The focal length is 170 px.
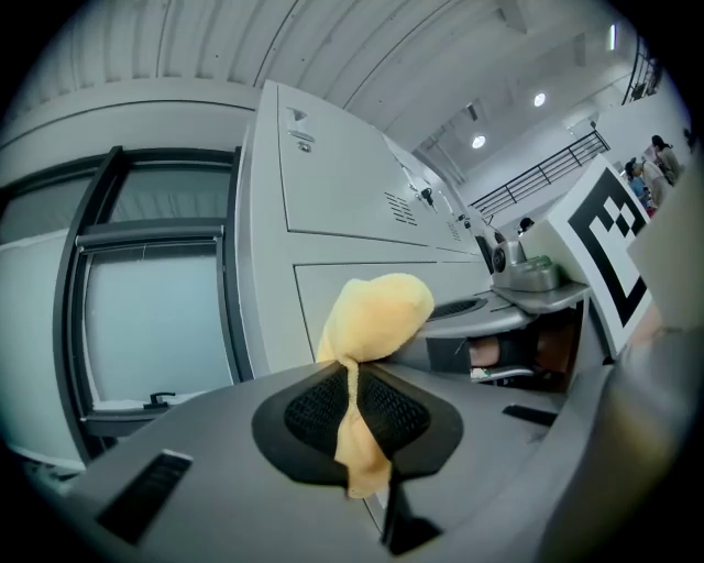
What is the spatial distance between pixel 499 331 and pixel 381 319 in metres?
0.06

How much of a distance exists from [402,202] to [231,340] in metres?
0.81

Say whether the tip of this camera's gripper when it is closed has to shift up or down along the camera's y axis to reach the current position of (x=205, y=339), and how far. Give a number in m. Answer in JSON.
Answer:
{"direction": "down", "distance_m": 0.228}

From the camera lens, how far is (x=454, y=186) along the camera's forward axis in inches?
212.18

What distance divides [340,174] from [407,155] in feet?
1.55

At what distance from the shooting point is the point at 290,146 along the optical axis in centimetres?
17.3

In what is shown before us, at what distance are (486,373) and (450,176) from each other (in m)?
7.13

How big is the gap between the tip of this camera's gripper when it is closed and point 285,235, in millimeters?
110

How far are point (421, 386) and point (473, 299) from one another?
8.5 centimetres

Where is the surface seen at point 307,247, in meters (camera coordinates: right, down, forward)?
(-0.038, -0.026, 0.140)

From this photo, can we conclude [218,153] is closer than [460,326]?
No

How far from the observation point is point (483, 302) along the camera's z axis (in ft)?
0.32

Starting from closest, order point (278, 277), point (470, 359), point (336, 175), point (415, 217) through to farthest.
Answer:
point (470, 359)
point (278, 277)
point (336, 175)
point (415, 217)

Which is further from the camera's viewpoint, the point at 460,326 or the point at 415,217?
the point at 415,217

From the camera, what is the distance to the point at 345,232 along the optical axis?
17.5 centimetres

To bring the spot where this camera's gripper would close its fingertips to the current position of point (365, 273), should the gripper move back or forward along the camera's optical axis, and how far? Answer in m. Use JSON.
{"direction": "forward", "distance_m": 0.061}

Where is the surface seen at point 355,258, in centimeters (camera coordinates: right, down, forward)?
(0.4, -1.9, 16.9)

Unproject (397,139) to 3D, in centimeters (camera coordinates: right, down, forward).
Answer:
(46.6, -140.1, 136.8)

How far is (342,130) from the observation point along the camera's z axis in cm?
28.1

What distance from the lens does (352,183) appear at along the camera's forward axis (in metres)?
0.22

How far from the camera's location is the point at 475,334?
0.07 m

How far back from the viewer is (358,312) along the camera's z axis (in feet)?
0.32

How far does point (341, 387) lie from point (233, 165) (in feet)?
4.54

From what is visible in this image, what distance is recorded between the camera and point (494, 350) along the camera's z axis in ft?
0.21

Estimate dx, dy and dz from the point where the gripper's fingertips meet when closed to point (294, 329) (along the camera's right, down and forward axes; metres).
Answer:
(-0.048, -0.017, 0.001)

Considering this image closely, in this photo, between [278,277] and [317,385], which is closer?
[317,385]

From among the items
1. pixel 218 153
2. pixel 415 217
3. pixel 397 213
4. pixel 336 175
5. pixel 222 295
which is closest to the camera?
pixel 336 175
